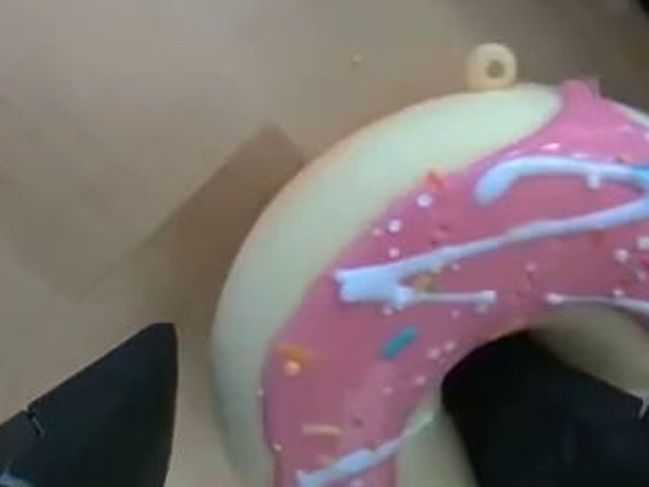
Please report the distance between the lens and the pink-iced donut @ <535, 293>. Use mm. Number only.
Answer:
80
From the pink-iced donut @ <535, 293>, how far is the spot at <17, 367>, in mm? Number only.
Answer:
84
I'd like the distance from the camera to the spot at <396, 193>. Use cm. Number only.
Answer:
8.0
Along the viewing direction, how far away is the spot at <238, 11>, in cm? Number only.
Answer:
10.0
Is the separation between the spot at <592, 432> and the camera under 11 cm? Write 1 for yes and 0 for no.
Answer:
1
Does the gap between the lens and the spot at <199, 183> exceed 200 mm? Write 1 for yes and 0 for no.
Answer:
0
